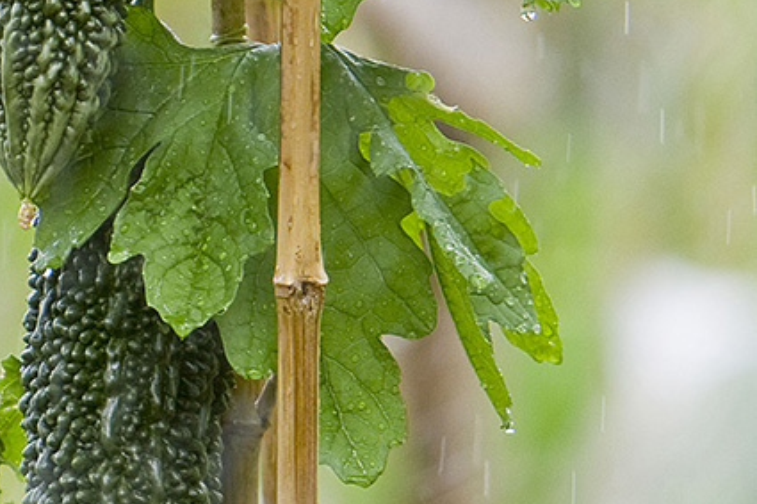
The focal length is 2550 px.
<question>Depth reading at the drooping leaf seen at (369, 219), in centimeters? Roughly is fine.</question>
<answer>77 cm.</answer>
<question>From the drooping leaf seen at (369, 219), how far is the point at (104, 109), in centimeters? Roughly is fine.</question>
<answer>9 cm.</answer>
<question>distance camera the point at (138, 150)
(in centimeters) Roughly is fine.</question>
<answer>77 cm.</answer>
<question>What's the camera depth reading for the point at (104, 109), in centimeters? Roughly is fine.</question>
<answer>77 cm.</answer>
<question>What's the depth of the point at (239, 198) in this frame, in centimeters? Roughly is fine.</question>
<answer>75 cm.</answer>
